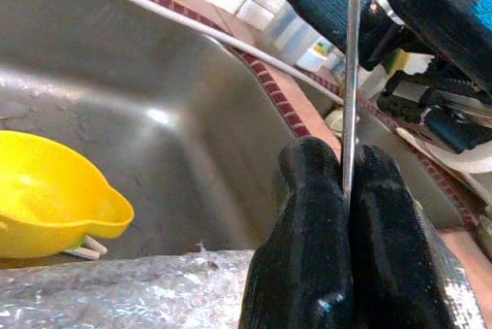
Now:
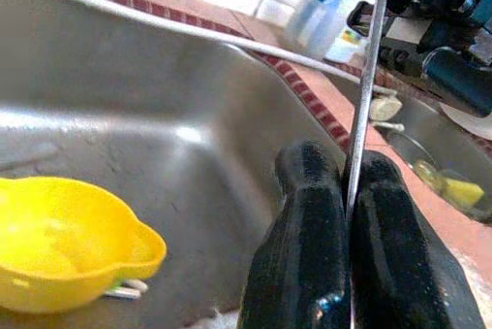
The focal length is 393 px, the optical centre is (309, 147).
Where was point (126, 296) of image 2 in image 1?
[84, 256]
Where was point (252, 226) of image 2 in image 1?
[210, 209]
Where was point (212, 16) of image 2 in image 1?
[198, 8]
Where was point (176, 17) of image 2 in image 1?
[165, 4]
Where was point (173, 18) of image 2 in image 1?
[162, 4]
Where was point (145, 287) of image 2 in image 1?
[105, 250]
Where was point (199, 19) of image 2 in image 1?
[185, 9]
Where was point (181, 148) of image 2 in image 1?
[148, 128]
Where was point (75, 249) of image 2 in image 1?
[40, 206]
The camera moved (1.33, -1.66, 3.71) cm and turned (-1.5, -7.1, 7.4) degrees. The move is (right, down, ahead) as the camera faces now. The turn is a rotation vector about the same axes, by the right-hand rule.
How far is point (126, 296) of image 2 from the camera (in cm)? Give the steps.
In image 1: (84, 256)
Lens distortion: small
Corrected for the turn = (84, 256) rotated by (1.5, 7.1, -7.4) degrees = (160, 262)
Shift in x = 160 - 126 = 34 px
Pixels from centre = 160 - 309 = -149 px
Depth = (focal length × move right - pixels from centre × move ahead) / shift = (393 × 1.33 - (-149) × 3.71) / 34 = (522.69 - (-552.79)) / 34 = 1075.48 / 34 = 31.6 cm
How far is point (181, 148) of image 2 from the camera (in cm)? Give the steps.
In image 1: (148, 128)
Lens distortion: small
Corrected for the turn = (148, 128) rotated by (1.5, 7.1, -7.4) degrees = (200, 136)
Shift in x = 200 - 181 = 19 px
Pixels from centre = 200 - 309 = -109 px
Depth = (focal length × move right - pixels from centre × move ahead) / shift = (393 × 1.33 - (-109) × 3.71) / 19 = (522.69 - (-404.39)) / 19 = 927.08 / 19 = 48.8 cm
